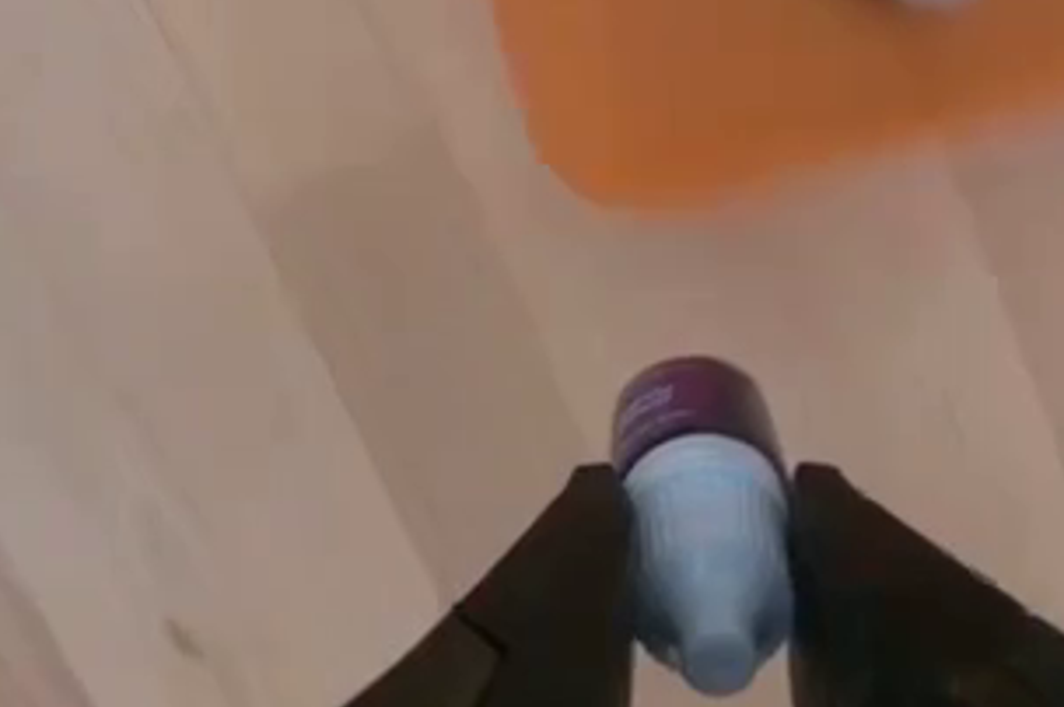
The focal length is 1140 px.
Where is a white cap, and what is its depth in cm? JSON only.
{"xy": [701, 481], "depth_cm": 9.9}
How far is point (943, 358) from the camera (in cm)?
24.6
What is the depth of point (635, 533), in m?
0.098
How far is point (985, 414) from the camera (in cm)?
24.8
